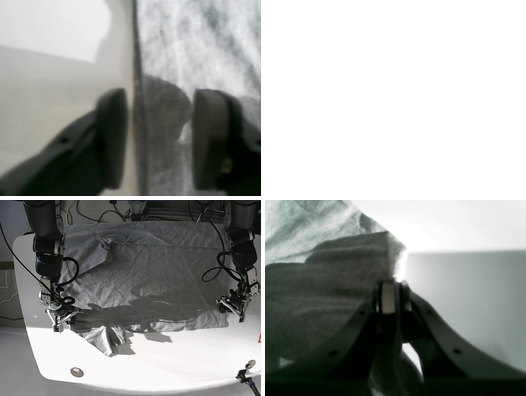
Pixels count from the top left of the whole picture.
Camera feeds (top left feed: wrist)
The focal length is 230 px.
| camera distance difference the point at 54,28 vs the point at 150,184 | 2 centimetres |
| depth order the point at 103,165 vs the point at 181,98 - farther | the point at 181,98 |
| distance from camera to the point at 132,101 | 12 centimetres |
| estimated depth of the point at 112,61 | 13 centimetres |
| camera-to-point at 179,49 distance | 13 centimetres |
